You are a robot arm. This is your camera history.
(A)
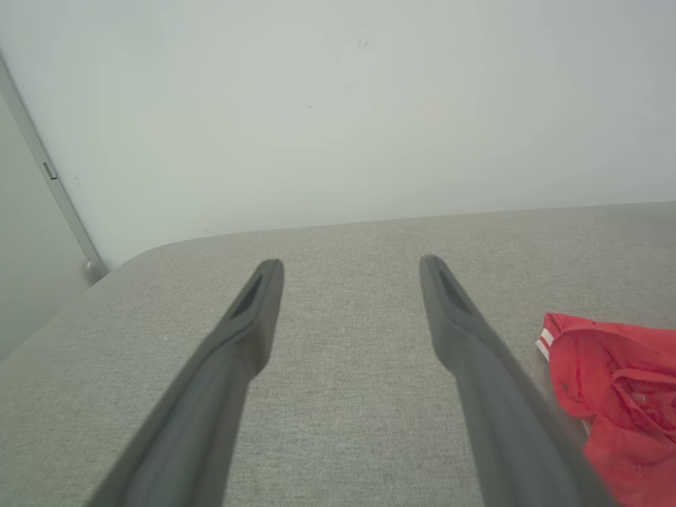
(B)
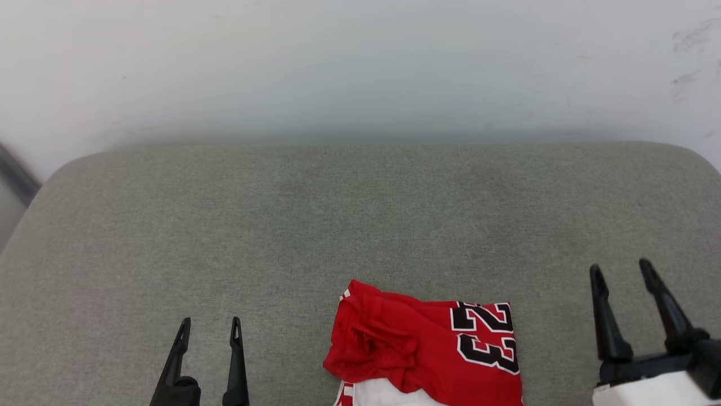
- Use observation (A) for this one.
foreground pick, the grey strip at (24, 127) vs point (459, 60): point (459, 60)
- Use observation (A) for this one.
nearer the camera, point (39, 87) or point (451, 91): point (451, 91)
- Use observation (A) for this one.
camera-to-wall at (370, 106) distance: 61.7 cm
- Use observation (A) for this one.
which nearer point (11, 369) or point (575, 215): point (11, 369)
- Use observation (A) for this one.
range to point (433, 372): 25.3 cm
